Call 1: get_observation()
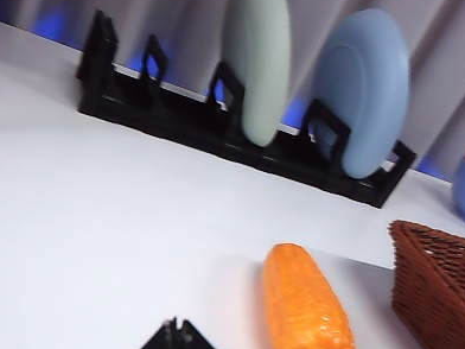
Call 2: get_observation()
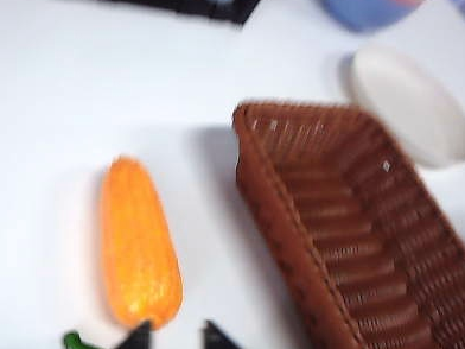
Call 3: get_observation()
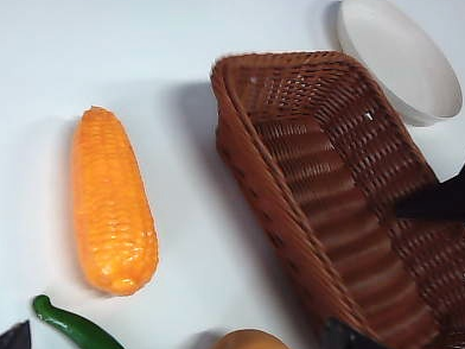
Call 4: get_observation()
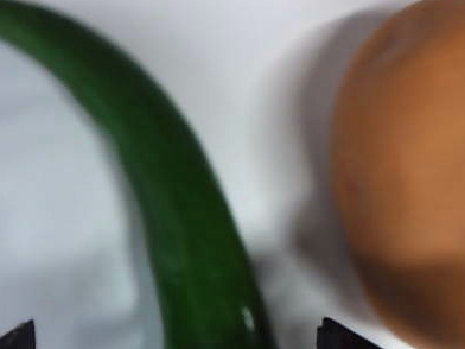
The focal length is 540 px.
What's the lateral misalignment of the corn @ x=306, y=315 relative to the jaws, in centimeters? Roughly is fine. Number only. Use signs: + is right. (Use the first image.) 8
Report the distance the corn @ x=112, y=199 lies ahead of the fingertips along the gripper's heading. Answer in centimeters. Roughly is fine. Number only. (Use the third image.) 20
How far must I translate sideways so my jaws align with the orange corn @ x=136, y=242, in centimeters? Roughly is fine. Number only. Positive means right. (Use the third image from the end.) -3
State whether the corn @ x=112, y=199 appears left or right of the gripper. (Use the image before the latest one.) left
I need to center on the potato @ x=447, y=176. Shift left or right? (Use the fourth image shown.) right
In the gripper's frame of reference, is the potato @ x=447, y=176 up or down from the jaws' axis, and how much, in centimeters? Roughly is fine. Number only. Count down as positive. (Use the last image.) -4
